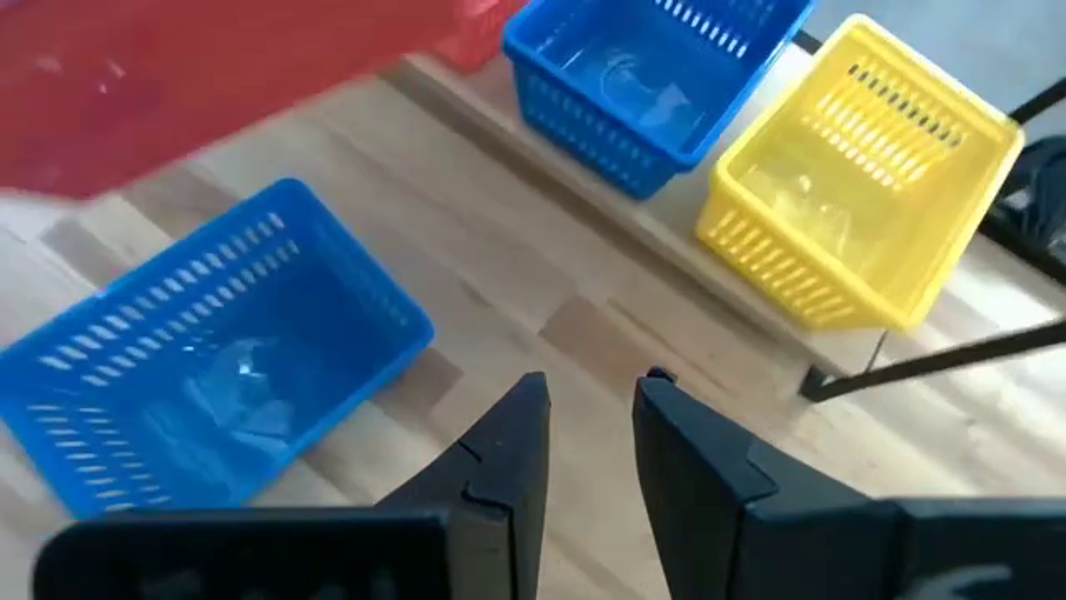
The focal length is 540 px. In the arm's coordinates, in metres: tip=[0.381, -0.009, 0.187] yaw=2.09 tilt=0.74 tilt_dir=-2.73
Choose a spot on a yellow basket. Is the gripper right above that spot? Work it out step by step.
Yellow basket: at (856, 180)
Going straight down, the gripper lands at: (524, 468)
Offset right in the picture ≈ 0.208 m
Offset up in the picture ≈ 0.177 m
Picture right, in the arm's axes = (cos(yaw), sin(yaw)) = (cos(2.09), sin(2.09)) = (-0.496, 0.868)
Picture up, in the arm's axes = (-sin(yaw), cos(yaw)) = (-0.868, -0.496)
Move = offset right × picture right + offset up × picture up = 0.208 × (-0.496, 0.868) + 0.177 × (-0.868, -0.496) = (-0.257, 0.093) m
Target = tip + move = (0.381, -0.009) + (-0.257, 0.093) = (0.124, 0.084) m
Distance to move = √((-0.257)² + 0.093²) = 0.273 m
Lined up (within 0.02 m)? 0.273 ≥ 0.02, so no
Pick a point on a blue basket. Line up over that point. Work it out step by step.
Blue basket: at (172, 390)
Going straight down, the gripper lands at: (524, 468)
Offset right in the picture ≈ -0.183 m
Offset up in the picture ≈ 0.034 m
Picture right, in the arm's axes = (cos(yaw), sin(yaw)) = (cos(2.09), sin(2.09)) = (-0.496, 0.868)
Picture up, in the arm's axes = (-sin(yaw), cos(yaw)) = (-0.868, -0.496)
Move = offset right × picture right + offset up × picture up = -0.183 × (-0.496, 0.868) + 0.034 × (-0.868, -0.496) = (0.061, -0.176) m
Target = tip + move = (0.381, -0.009) + (0.061, -0.176) = (0.442, -0.185) m
Distance to move = √(0.061² + (-0.176)²) = 0.186 m
Lined up before moving (within 0.02 m)? 0.186 ≥ 0.02, so no
